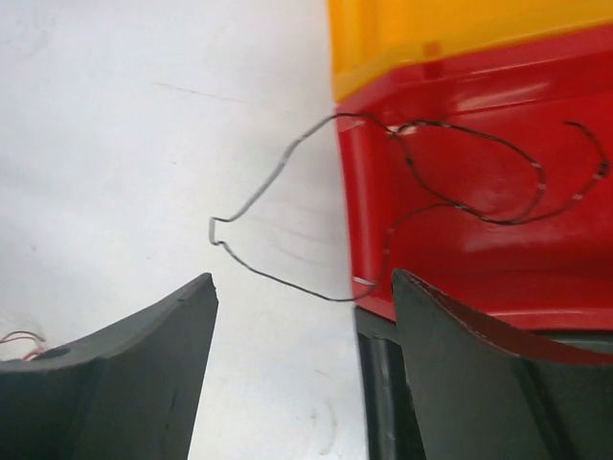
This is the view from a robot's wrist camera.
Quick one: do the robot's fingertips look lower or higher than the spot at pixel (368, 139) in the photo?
lower
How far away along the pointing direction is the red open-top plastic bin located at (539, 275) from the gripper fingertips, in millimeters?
37 mm
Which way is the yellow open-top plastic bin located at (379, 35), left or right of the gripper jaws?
right
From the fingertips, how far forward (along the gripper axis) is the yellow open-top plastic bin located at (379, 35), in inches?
6.6 in
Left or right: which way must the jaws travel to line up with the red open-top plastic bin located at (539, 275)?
right
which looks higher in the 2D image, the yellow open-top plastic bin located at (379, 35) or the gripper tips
the yellow open-top plastic bin located at (379, 35)
